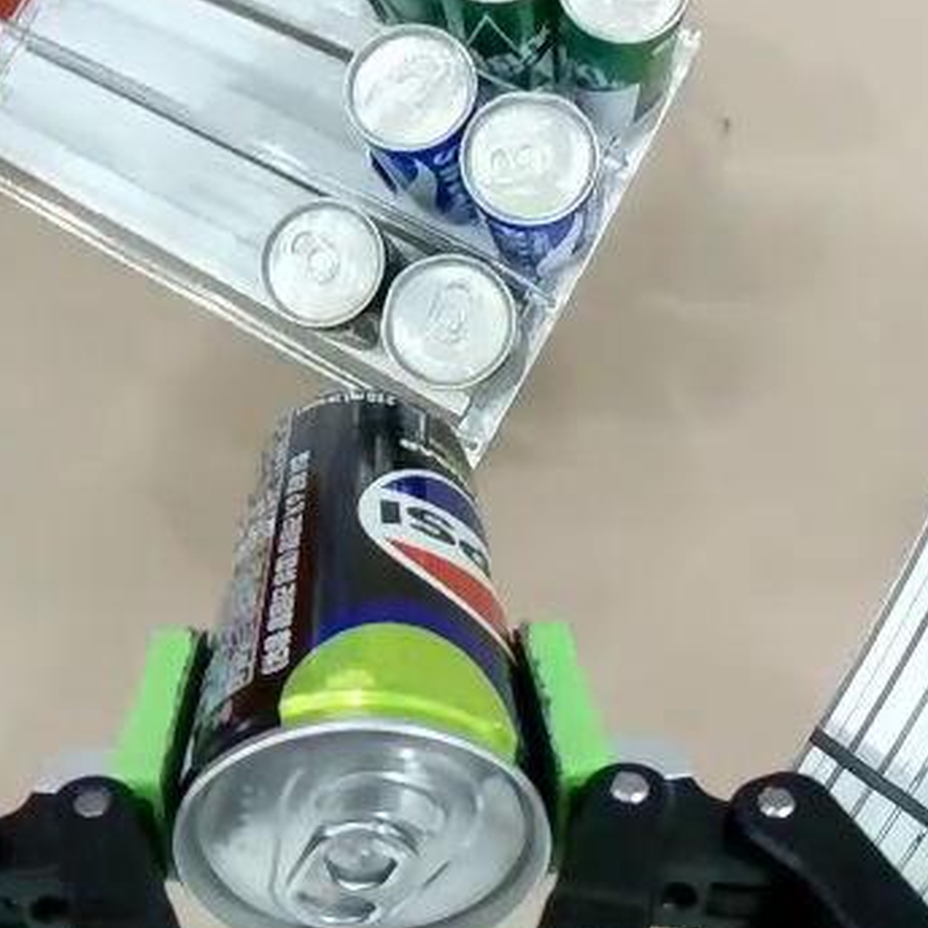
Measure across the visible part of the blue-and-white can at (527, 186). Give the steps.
True size ≈ 4.8 cm
Edge pixels: (465, 186), (594, 186)
Apparent size = 594 - 465 = 129 px
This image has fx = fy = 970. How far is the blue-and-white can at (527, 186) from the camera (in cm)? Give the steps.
Depth = focal length × true size / apparent size = 970 × 4.8 / 129 = 36.1 cm
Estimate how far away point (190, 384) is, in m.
0.523
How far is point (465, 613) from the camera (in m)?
0.130
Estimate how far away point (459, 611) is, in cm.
13.0
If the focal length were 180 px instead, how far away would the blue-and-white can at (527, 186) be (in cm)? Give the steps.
Depth = focal length × true size / apparent size = 180 × 4.8 / 129 = 6.7 cm
